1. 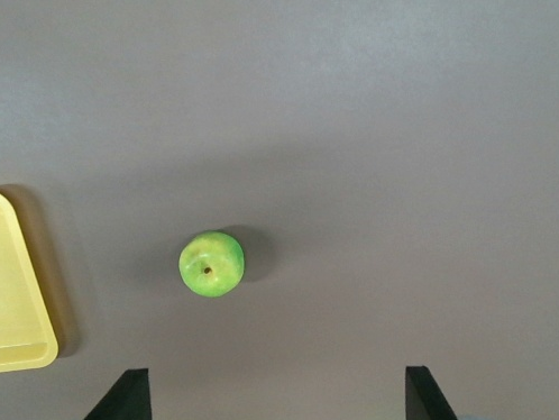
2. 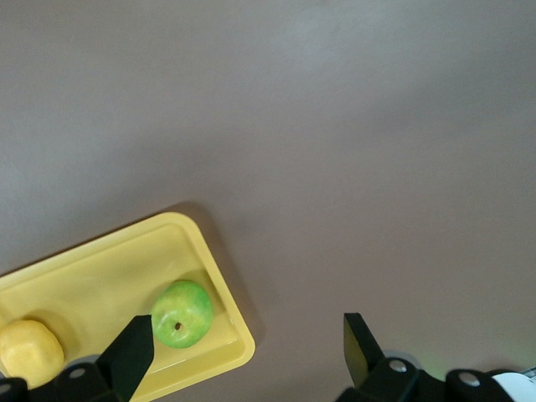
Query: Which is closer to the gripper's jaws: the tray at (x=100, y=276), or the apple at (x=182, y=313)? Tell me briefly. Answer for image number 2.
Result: The apple.
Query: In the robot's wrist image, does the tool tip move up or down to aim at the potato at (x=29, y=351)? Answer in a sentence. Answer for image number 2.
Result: It has to go down to point at the potato at (x=29, y=351).
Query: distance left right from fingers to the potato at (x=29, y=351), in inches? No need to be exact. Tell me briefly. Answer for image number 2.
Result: Around 12 inches to the left.
